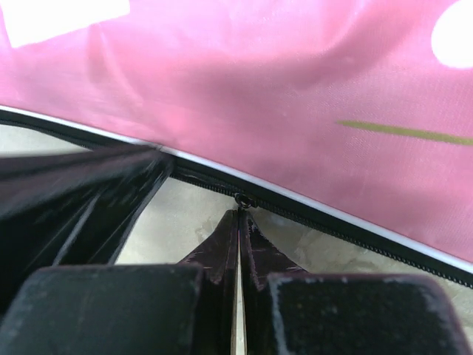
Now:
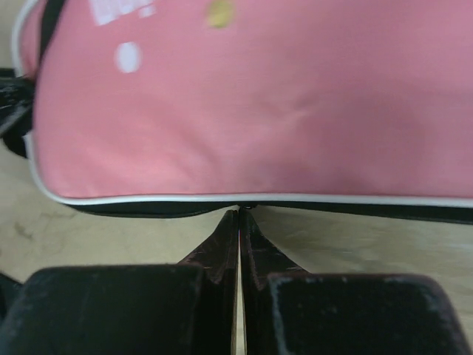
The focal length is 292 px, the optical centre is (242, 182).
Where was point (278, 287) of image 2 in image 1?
on the gripper
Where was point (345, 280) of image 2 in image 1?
on the gripper
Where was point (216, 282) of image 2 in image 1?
on the gripper
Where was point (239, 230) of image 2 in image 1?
on the gripper
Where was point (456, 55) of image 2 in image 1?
out of view
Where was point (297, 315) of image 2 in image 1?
on the gripper
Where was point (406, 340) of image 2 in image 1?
on the gripper
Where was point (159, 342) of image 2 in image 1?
on the gripper
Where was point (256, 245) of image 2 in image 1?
on the gripper
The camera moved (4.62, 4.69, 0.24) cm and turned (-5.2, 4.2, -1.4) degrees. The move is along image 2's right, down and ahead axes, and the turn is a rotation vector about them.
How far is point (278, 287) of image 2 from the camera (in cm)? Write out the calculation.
Same point in image 1: it moves with the camera, so can't triangulate
Depth ≈ 3.2 cm
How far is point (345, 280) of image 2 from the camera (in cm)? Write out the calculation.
Same point in image 1: it moves with the camera, so can't triangulate
Depth ≈ 3.3 cm
